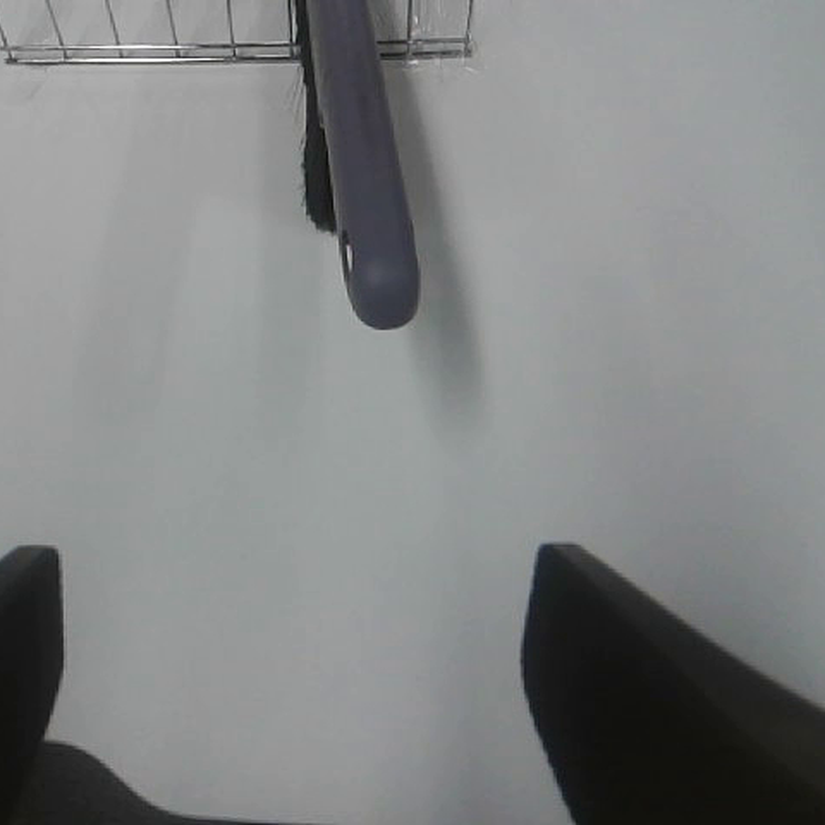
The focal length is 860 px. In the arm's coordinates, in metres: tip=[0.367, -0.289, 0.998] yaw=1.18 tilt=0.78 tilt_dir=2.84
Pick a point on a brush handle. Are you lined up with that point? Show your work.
Brush handle: pixel (353, 155)
Spot straight below the gripper: (328, 710)
Gap right in the image ≈ 0.015 m
Gap up in the image ≈ 0.193 m
Image right, in the arm's axes = (cos(yaw), sin(yaw)) = (cos(1.18), sin(1.18)) = (0.381, 0.925)
Image up, in the arm's axes = (-sin(yaw), cos(yaw)) = (-0.925, 0.381)
Move = gap right × image right + gap up × image up = 0.015 × (0.381, 0.925) + 0.193 × (-0.925, 0.381) = (-0.173, 0.087) m
New position = tip + move = (0.367, -0.289) + (-0.173, 0.087) = (0.194, -0.202) m
Distance to move = √((-0.173)² + 0.087²) = 0.194 m
Lined up (within 0.02 m)? 0.194 ≥ 0.02, so no
